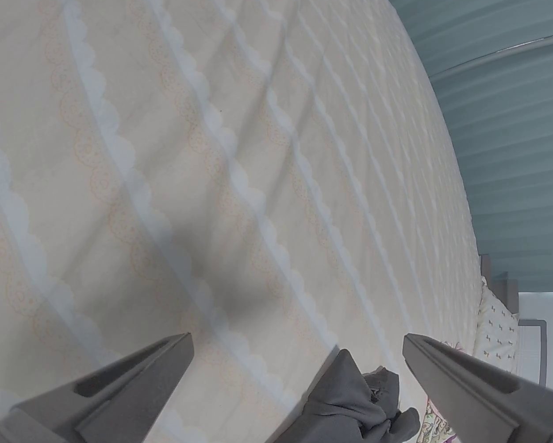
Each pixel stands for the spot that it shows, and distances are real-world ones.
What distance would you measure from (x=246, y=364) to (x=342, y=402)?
11.1 cm

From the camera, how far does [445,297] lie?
0.51 meters

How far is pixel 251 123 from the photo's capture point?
19.7cm

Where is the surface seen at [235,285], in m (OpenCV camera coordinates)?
(-0.032, 0.050, 0.174)

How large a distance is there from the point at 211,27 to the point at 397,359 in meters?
0.52

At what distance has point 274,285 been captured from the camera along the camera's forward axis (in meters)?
0.20

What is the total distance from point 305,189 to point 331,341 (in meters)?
0.17

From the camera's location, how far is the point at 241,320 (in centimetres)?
17.2

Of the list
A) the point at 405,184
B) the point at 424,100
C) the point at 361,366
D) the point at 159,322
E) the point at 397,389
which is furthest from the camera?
the point at 424,100

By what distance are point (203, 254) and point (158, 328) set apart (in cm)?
6.0

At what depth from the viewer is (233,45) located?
19.5cm

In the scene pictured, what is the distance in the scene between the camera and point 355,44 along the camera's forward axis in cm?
36.5

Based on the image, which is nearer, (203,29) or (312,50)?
(203,29)

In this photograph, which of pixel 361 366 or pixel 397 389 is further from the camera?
pixel 397 389

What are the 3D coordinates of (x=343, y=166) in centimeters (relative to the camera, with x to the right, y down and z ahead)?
(8.3, -6.9, 27.5)

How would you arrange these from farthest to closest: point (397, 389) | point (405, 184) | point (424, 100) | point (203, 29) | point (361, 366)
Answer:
point (424, 100), point (405, 184), point (397, 389), point (361, 366), point (203, 29)

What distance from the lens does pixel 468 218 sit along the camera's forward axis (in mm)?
901

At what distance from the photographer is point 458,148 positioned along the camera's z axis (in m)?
1.11

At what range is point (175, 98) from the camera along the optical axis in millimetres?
159

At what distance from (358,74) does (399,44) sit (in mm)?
506

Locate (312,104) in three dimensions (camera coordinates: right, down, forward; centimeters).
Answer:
(4.1, -13.8, 25.3)

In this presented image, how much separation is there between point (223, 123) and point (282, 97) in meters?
0.08

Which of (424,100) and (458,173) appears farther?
(458,173)
